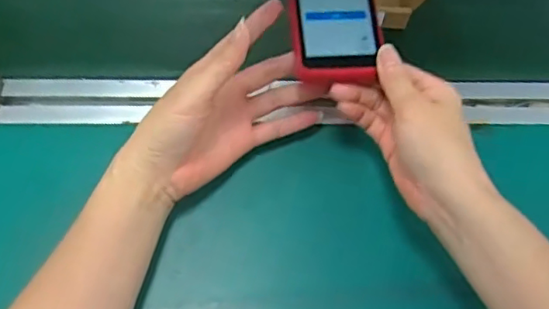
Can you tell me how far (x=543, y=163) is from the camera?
18.62 inches

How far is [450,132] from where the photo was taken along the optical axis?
37.2 centimetres

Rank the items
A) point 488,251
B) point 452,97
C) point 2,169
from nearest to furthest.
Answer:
point 488,251
point 452,97
point 2,169

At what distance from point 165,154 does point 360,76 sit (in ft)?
0.48

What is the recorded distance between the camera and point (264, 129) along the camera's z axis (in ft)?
1.47

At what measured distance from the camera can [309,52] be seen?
0.42m

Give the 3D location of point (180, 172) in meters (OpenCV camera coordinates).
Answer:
(-0.063, 0.012, 0.402)

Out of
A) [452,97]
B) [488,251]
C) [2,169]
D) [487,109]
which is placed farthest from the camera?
[487,109]

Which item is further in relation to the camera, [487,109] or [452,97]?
[487,109]

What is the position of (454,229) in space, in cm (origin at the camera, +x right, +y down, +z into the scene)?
(10.9, 4.5, 36.3)

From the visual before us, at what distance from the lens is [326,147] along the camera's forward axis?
453 mm

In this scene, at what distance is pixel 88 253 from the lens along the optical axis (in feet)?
1.19

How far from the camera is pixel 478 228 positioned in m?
0.35

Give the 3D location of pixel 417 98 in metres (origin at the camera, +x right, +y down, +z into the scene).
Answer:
(0.091, -0.035, 0.380)

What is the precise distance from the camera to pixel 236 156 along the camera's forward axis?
1.429ft

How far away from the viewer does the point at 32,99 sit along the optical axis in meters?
0.48

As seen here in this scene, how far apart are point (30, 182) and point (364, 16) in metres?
0.27

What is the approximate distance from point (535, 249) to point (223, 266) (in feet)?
0.65

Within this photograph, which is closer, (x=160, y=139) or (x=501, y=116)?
(x=160, y=139)

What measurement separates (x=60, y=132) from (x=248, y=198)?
15.9 centimetres

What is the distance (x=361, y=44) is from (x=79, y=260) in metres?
0.23

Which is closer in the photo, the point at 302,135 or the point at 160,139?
the point at 160,139

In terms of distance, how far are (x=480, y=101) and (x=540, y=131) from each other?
0.176 ft
